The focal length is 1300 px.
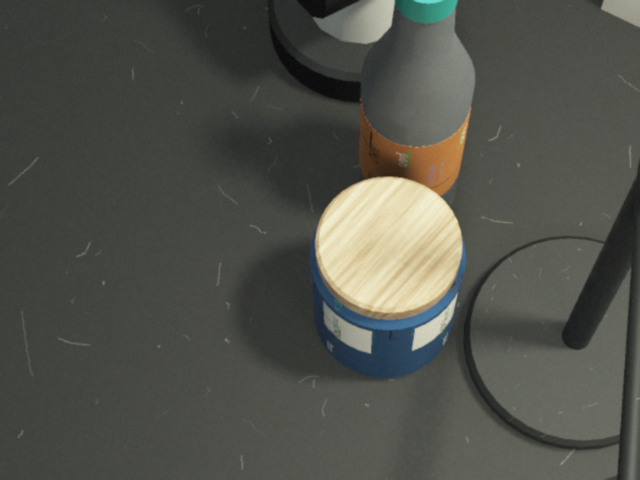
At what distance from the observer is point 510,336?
758 millimetres

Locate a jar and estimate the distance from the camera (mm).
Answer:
(386, 276), 667 mm

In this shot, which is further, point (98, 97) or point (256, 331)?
point (98, 97)

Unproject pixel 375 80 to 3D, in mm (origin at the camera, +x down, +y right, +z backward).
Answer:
(-82, 28, -668)

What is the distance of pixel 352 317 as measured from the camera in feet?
2.225

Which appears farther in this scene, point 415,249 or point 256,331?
point 256,331

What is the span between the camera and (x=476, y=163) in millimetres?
817

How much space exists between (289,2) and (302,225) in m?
0.143

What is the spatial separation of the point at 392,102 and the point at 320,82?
16.0 centimetres

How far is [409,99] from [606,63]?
23.4cm

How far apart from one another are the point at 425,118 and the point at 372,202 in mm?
52

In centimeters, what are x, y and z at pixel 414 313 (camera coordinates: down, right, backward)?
(3.8, 4.9, -66.9)

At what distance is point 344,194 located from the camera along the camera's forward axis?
68.5cm

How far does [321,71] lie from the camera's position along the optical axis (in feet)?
2.650

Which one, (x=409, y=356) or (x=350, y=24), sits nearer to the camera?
(x=409, y=356)

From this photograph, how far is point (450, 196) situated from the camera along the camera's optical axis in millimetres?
784

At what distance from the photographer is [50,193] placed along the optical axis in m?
0.815

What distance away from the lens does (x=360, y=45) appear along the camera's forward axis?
0.811 m
